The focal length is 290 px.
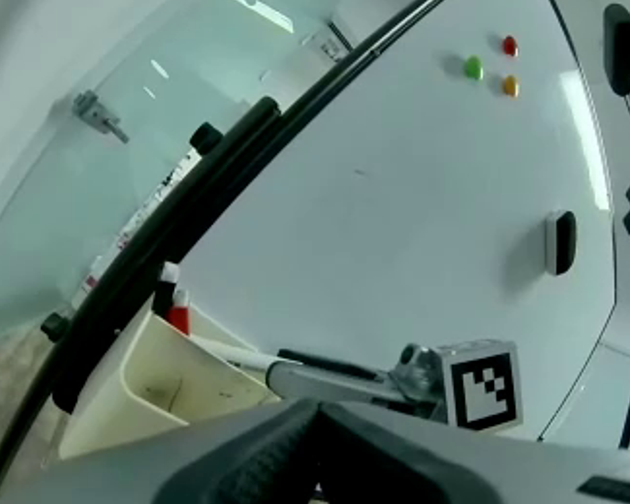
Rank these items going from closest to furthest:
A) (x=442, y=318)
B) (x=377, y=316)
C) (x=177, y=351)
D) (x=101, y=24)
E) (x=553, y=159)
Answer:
(x=177, y=351) < (x=377, y=316) < (x=442, y=318) < (x=553, y=159) < (x=101, y=24)

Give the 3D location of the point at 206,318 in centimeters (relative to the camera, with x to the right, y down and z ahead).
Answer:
(-9.4, 5.8, 24.1)

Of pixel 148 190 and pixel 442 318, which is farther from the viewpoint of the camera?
pixel 148 190

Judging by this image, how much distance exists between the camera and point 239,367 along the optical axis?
0.744 ft

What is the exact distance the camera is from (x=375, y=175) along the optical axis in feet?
0.90

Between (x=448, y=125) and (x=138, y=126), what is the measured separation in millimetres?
1019

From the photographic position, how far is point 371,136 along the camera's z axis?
26.3 centimetres

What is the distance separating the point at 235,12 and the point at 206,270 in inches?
43.02

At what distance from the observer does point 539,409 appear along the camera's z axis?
2.076ft

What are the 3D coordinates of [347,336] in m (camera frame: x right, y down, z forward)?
(0.035, 0.090, 0.303)

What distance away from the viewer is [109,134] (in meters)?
0.79

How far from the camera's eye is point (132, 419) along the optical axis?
5.19 inches

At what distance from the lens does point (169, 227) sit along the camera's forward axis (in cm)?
20.6

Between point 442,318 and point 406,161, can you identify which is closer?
point 406,161

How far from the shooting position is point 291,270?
263 mm

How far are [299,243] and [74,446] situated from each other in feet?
0.73

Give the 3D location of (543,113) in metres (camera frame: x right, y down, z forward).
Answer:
(0.357, -0.218, 0.363)

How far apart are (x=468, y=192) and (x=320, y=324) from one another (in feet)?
0.77

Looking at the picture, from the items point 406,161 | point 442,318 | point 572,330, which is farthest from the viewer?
point 572,330

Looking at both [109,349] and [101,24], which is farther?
[101,24]

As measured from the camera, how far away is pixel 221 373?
0.20 metres

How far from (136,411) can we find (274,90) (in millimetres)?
1780

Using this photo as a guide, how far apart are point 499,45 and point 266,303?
1.419ft
